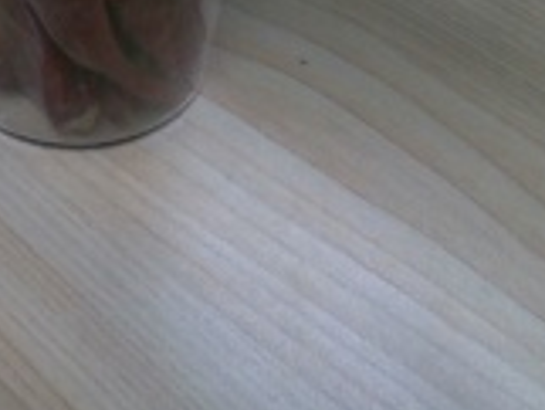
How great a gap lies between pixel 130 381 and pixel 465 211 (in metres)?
0.085

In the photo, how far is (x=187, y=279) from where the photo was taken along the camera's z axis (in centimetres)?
14.9

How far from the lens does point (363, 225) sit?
0.165 meters

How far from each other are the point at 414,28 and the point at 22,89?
104mm

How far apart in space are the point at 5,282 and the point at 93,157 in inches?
1.39

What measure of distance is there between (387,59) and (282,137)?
0.126 ft

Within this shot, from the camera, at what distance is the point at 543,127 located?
19.1 centimetres

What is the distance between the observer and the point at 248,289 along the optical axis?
0.494ft

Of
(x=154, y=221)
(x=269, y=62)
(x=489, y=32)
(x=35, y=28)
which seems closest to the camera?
(x=35, y=28)

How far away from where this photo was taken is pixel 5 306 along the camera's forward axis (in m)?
0.137

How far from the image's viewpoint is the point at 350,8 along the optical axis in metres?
0.200

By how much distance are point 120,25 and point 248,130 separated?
1.70 inches

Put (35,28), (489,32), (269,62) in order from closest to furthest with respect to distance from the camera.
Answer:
(35,28), (269,62), (489,32)

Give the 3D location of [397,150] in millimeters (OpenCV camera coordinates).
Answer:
(28, -12, 178)

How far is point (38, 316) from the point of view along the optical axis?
0.452ft

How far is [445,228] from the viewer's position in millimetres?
169

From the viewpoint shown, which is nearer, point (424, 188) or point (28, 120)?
point (28, 120)

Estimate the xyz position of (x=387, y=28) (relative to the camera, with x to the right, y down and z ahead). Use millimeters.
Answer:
(28, -44, 199)

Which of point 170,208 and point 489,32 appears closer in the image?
point 170,208

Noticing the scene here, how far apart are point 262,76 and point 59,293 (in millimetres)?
74

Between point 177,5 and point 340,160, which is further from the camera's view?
point 340,160

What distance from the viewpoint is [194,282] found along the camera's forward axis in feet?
0.488

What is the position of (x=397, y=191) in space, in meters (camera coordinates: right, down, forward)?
(0.027, -0.003, 0.172)
